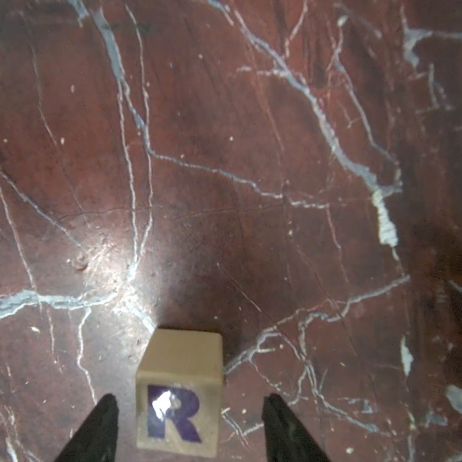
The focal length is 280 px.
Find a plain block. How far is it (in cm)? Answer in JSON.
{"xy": [180, 371], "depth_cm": 9.5}
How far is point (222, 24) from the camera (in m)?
0.096
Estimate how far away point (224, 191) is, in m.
0.108
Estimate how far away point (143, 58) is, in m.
0.101
